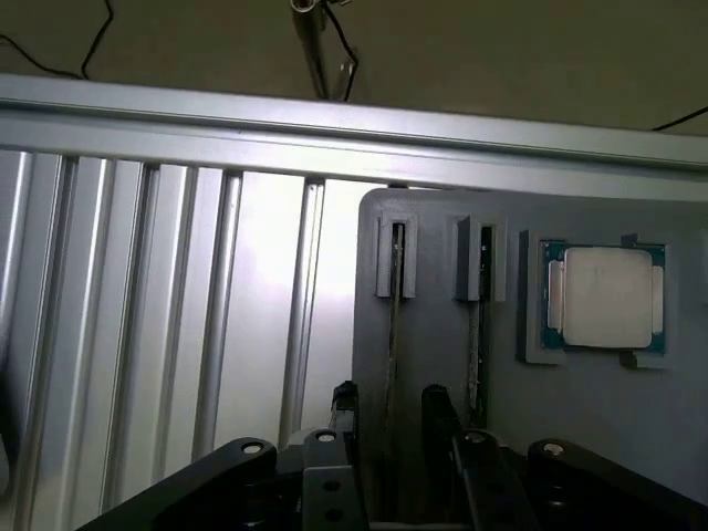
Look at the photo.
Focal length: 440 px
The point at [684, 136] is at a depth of 8.0 in.
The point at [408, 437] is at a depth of 7.5 in.
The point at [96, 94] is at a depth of 8.2 in.
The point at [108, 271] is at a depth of 8.1 in.
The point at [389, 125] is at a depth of 8.1 in.
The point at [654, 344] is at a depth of 7.2 in.
